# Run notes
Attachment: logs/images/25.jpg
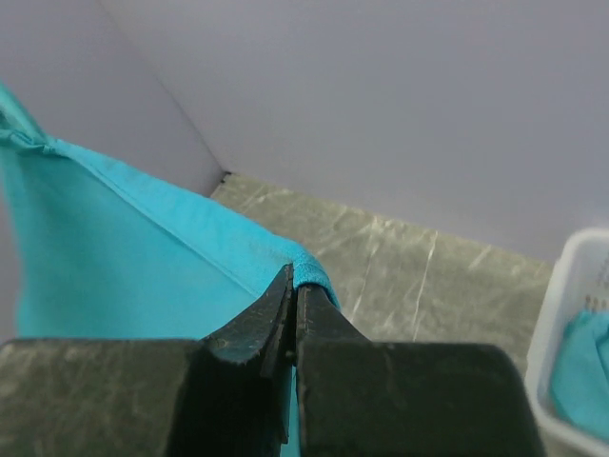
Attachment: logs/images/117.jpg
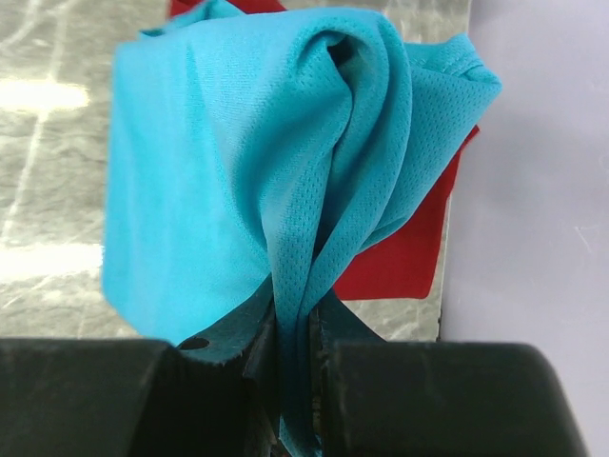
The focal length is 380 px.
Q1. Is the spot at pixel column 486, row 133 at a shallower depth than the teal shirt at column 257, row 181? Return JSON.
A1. {"result": false}

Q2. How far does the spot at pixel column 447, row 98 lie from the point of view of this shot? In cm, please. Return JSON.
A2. {"result_cm": 10.1}

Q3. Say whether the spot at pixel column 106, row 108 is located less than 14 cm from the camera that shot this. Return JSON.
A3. {"result": false}

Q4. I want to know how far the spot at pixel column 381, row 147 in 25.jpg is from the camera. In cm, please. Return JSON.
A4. {"result_cm": 58.2}

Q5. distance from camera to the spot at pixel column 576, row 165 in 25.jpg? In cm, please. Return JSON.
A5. {"result_cm": 42.6}

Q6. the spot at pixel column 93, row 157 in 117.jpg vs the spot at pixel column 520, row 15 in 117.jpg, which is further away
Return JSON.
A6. {"result": "spot at pixel column 520, row 15 in 117.jpg"}

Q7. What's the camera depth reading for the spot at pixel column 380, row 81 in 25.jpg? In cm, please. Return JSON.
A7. {"result_cm": 47.7}

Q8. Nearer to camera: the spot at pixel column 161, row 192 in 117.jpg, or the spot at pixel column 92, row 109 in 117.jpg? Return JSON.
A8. {"result": "spot at pixel column 161, row 192 in 117.jpg"}

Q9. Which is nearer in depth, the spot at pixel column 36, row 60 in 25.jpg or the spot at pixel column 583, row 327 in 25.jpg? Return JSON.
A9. {"result": "spot at pixel column 583, row 327 in 25.jpg"}

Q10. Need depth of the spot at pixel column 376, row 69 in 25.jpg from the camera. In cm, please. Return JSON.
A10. {"result_cm": 46.4}

